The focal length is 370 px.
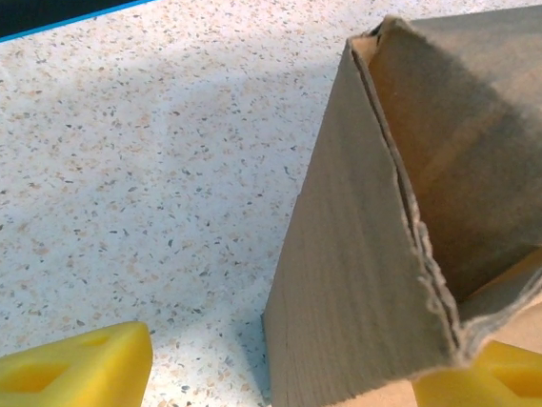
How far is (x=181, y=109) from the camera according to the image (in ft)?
0.814

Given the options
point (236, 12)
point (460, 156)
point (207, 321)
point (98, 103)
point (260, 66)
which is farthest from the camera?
point (236, 12)

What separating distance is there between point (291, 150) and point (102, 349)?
0.632 feet

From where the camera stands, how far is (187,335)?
18.6 cm

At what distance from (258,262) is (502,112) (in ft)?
0.553

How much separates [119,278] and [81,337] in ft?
0.389

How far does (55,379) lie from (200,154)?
0.591 feet

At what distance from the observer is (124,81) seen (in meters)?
0.250

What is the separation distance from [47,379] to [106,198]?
0.153 m

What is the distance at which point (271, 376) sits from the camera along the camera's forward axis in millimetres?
176

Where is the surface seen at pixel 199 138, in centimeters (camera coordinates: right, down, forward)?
(-4.6, -4.2, 24.0)

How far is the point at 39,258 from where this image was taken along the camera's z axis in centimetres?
19.0

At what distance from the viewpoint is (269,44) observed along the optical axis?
0.291 m

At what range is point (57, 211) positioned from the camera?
203mm

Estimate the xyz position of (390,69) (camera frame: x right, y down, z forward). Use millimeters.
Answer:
(22, -25, 69)

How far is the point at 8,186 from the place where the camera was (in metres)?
0.204

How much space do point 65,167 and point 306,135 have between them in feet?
0.498

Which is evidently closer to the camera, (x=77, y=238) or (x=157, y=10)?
(x=77, y=238)

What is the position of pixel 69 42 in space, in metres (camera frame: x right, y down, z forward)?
(-0.140, -0.112, 0.256)

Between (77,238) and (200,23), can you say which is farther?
(200,23)

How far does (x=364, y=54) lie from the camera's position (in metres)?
0.069

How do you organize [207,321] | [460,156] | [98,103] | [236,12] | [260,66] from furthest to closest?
[236,12] → [260,66] → [98,103] → [207,321] → [460,156]

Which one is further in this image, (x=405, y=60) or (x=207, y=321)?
(x=207, y=321)
